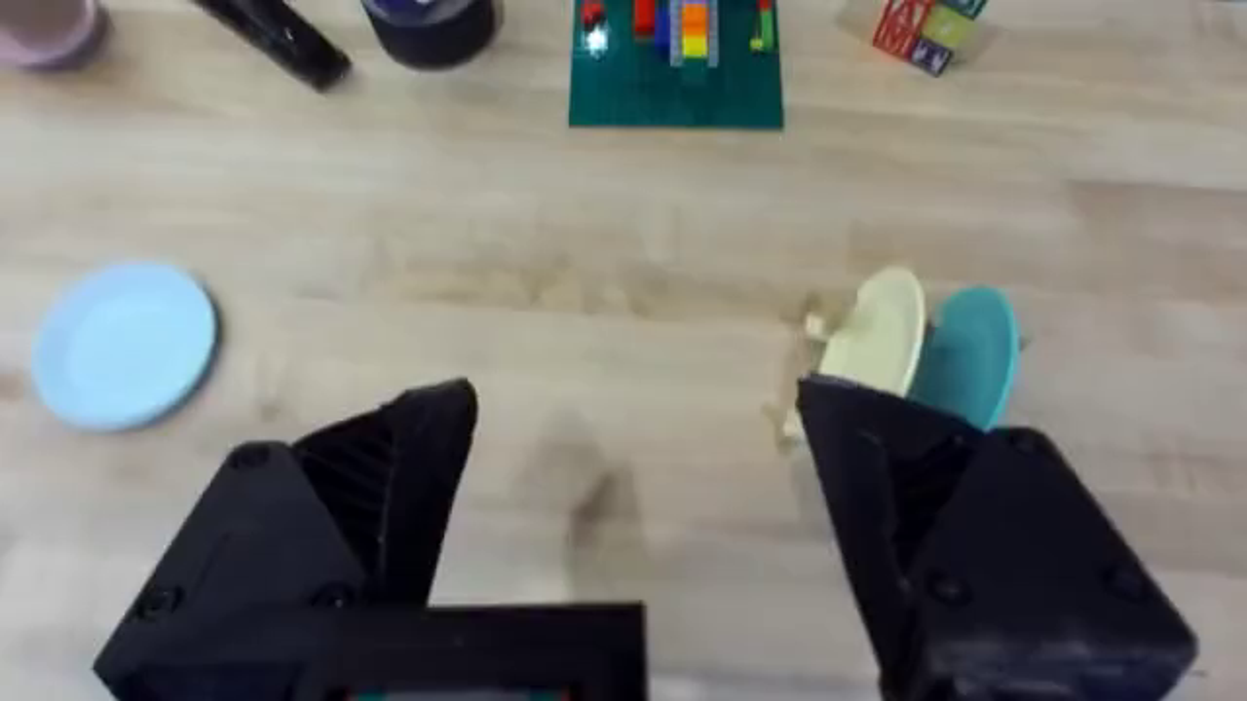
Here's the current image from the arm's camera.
What's the actual width across the pale sky blue plate at (123,345)?
(A) 6.4 cm
(B) 12.4 cm
B
